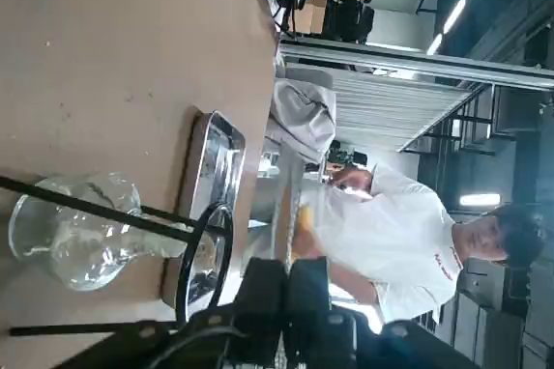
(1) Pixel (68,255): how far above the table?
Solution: Approximately 0.041 m
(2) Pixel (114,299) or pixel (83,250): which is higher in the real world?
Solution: Pixel (83,250)
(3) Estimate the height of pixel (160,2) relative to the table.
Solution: Approximately 0.000 m
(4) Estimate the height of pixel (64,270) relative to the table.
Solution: Approximately 0.040 m
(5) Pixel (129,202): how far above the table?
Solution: Approximately 0.057 m
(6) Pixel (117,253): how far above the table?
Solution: Approximately 0.063 m
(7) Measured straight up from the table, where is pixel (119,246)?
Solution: Approximately 0.065 m
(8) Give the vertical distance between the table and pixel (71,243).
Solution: Approximately 0.041 m
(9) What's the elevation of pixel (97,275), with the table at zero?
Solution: Approximately 0.053 m
